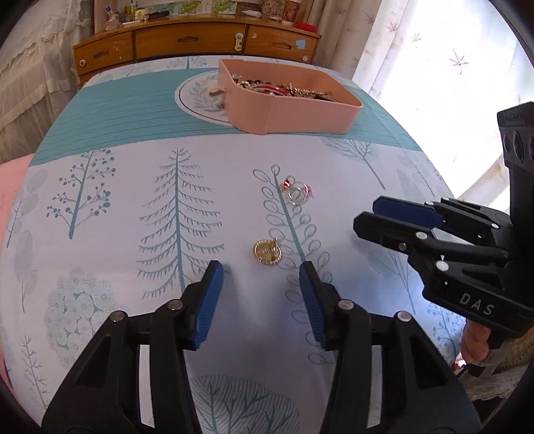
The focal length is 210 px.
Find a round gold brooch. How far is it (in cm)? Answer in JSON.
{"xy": [267, 252], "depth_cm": 13.6}
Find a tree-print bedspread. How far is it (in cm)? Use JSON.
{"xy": [133, 200], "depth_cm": 14.2}
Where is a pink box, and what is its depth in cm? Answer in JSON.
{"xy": [290, 110], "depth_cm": 19.5}
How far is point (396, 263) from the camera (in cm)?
15.4
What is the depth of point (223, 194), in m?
0.16
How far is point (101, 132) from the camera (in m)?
0.18
